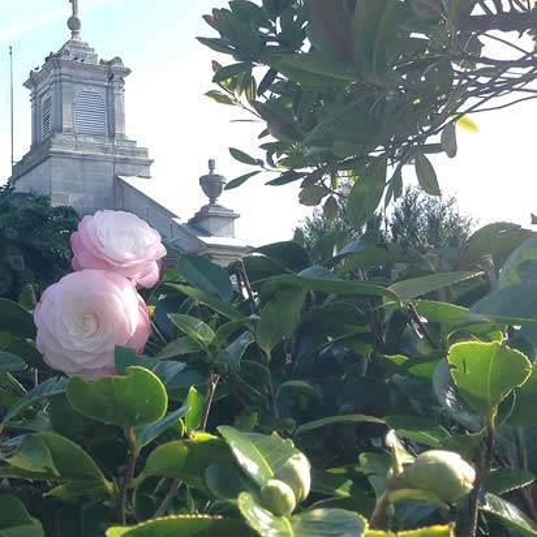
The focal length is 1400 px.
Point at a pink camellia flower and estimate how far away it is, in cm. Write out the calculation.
Location: (90, 322)
Opposite edges: (37, 348), (141, 297)
Apparent size = sqrt((141 - 37)^2 + (348 - 297)^2) = 116 px
Actual size: about 9.4 cm
Depth = focal length * actual size / apparent size = 1400 * 9.4 / 116 = 113.4 cm
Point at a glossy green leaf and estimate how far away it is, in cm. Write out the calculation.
Location: (55, 463)
Opposite edges: (16, 452), (108, 484)
Apparent size = sqrt((108 - 16)^2 + (484 - 452)^2) = 97 px
Actual size: about 7.3 cm
Depth = focal length * actual size / apparent size = 1400 * 7.3 / 97 = 105.4 cm
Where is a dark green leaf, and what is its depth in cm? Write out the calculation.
Location: (120, 398)
Opposite edges: (68, 396), (166, 399)
Apparent size = sqrt((166 - 68)^2 + (399 - 396)^2) = 98 px
Actual size: about 7.2 cm
Depth = focal length * actual size / apparent size = 1400 * 7.2 / 98 = 102.9 cm
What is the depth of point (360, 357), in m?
1.209
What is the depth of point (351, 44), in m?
1.422
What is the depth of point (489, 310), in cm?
104.9
